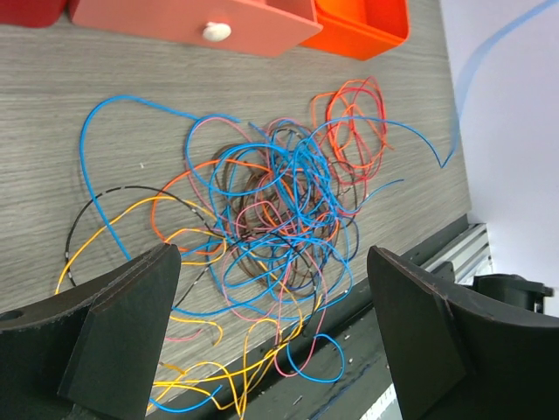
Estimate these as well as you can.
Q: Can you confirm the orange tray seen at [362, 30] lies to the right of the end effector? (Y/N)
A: Y
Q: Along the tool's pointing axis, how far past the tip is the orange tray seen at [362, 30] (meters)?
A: 0.294 m
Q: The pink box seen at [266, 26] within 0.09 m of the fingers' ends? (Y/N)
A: N
